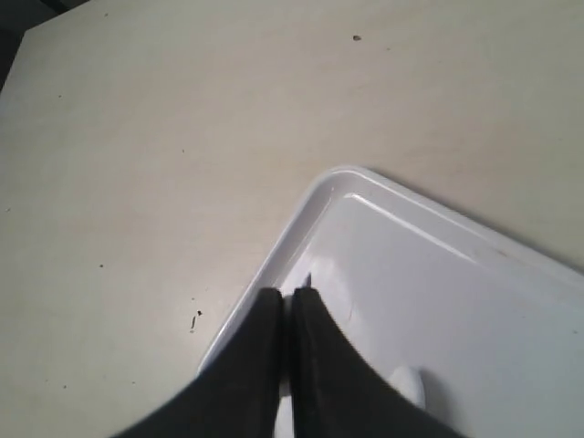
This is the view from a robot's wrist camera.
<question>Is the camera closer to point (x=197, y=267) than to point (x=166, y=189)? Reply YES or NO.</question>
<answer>YES</answer>
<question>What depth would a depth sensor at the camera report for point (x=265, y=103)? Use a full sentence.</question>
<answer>The range from the camera to point (x=265, y=103) is 14.6 inches.</answer>
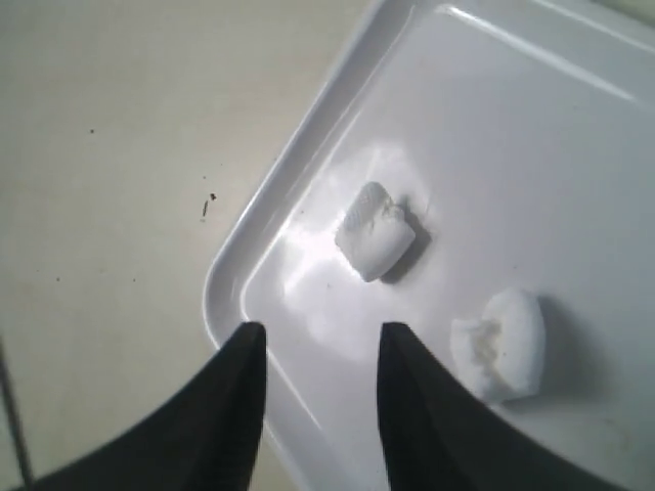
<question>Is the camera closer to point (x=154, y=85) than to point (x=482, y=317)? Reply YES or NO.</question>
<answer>NO</answer>
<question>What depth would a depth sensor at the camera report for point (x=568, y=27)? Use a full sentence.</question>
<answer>The range from the camera to point (x=568, y=27) is 6.3 inches.</answer>
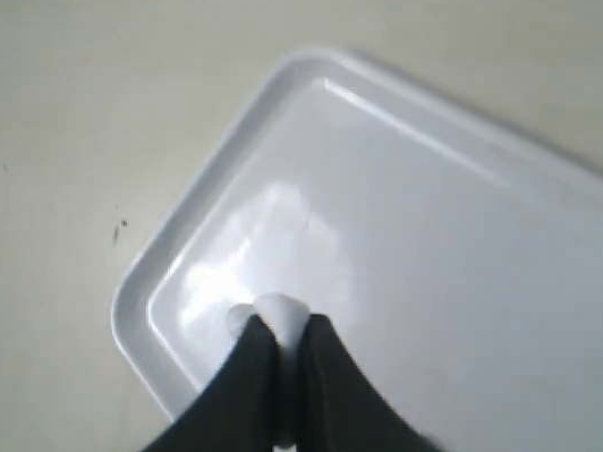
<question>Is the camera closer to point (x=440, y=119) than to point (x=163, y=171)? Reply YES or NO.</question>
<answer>YES</answer>
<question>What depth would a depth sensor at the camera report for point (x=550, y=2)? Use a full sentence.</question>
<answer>The range from the camera to point (x=550, y=2) is 9.2 inches.</answer>
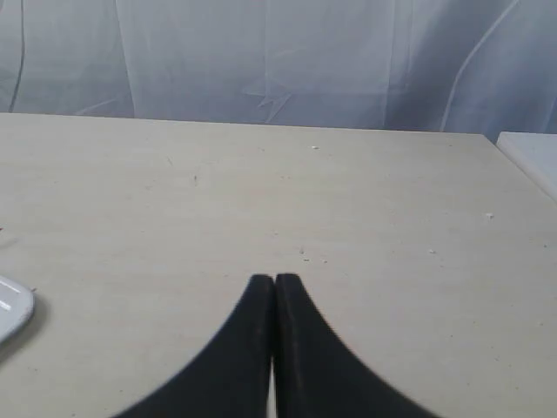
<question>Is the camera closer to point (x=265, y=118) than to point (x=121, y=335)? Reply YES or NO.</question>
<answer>NO</answer>
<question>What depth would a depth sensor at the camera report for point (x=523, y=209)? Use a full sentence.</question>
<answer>The range from the camera to point (x=523, y=209) is 19.8 inches.</answer>
